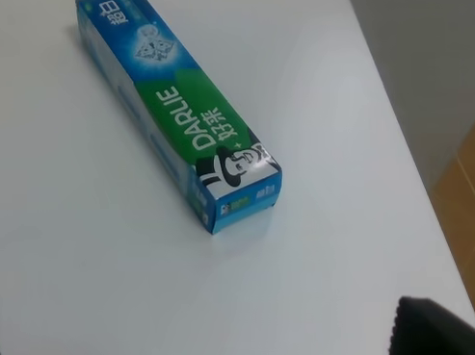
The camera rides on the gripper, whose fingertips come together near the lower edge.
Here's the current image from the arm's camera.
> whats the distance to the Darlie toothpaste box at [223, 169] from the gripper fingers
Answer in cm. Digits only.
29
